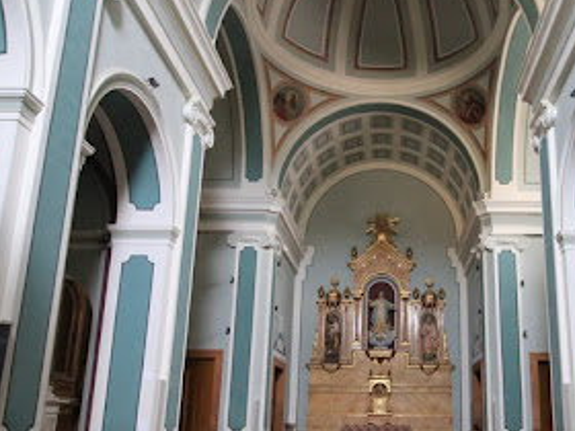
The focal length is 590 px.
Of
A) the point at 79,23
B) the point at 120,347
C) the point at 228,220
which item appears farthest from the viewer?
the point at 228,220

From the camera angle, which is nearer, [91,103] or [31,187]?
[31,187]

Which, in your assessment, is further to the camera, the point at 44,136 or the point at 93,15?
the point at 93,15

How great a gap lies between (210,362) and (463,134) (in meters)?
6.77

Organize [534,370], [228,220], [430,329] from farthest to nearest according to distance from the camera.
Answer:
1. [430,329]
2. [228,220]
3. [534,370]

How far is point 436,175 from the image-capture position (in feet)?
49.0

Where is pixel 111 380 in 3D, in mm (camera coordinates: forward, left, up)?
(5865, 1655, -1624)

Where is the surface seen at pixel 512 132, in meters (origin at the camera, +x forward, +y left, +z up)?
(11.20, -4.37, 1.58)

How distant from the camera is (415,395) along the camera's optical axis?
1389 centimetres

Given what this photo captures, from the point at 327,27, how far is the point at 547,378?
802 centimetres

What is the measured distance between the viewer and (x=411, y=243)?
51.3 feet

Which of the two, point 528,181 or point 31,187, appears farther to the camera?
point 528,181

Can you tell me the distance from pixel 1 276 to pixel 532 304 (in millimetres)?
8789

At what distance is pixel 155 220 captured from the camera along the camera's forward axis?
659 cm

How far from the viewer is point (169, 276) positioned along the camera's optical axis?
6.38 meters

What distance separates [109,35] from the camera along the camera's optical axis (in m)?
5.57

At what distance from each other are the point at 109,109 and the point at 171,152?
0.70 meters

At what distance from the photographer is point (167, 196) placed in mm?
6684

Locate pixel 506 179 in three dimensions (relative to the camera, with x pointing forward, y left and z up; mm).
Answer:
(11183, -4279, 686)

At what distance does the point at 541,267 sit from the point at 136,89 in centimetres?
774

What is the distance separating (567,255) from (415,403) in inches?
366

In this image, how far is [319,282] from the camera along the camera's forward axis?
15.6 meters

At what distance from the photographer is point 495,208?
1088 centimetres
